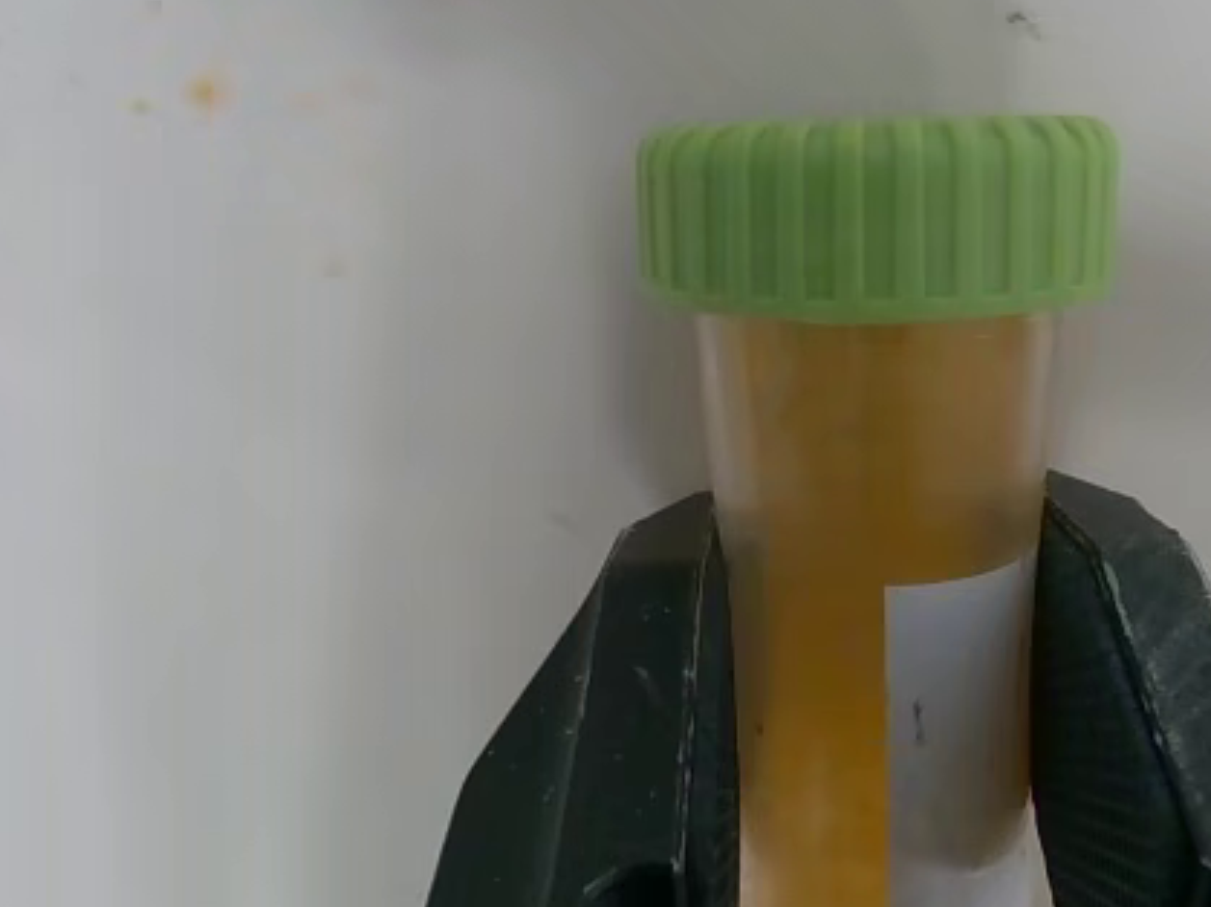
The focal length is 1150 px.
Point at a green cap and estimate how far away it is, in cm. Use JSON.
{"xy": [851, 220], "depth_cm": 7.1}
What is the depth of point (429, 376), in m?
0.107
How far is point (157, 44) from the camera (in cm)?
10.3
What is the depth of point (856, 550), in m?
0.078
